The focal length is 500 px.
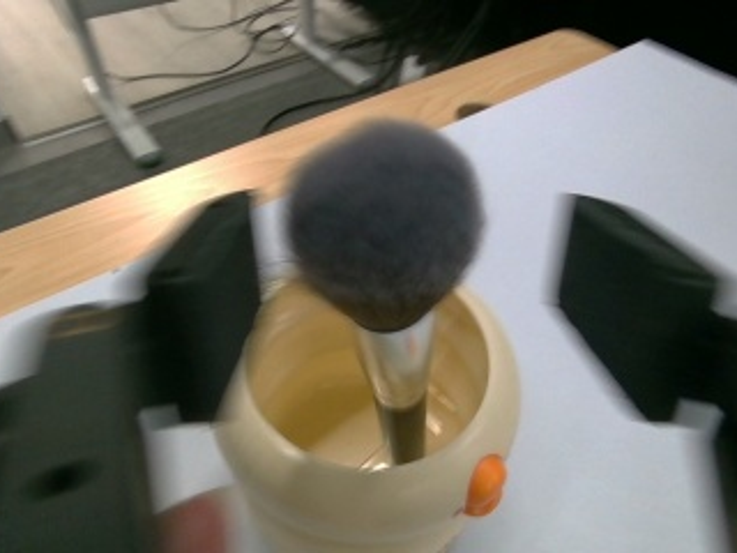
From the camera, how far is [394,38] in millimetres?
2120

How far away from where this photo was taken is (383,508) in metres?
0.136

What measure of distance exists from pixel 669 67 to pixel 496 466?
0.557 meters

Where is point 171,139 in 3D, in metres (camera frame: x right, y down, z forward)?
(-0.630, -0.439, 1.613)

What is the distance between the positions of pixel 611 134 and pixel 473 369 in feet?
1.151

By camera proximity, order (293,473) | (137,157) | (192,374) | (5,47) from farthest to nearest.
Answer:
(5,47) → (137,157) → (293,473) → (192,374)

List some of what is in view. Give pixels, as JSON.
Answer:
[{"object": "makeup brush", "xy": [390, 231]}]

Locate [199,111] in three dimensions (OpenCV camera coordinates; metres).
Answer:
(-0.582, -0.568, 1.734)

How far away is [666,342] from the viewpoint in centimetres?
7.7

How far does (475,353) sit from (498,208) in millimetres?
212

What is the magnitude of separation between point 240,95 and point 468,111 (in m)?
1.525

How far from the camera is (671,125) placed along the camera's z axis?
45.1cm

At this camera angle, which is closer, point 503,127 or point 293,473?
point 293,473

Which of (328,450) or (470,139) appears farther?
(470,139)

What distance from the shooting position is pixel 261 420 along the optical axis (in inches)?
5.78

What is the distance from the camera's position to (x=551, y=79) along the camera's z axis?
21.65 inches

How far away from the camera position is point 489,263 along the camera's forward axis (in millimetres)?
326

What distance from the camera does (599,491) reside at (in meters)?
0.230
